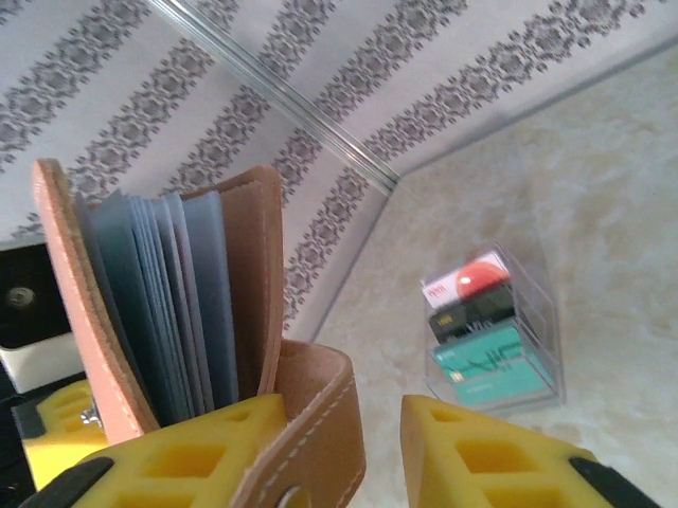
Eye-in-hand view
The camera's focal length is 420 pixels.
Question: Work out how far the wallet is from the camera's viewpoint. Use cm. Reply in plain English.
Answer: Roughly 7.8cm.

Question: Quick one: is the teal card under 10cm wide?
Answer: yes

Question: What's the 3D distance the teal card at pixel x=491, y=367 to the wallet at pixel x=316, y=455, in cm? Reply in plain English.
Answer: 30.2cm or so.

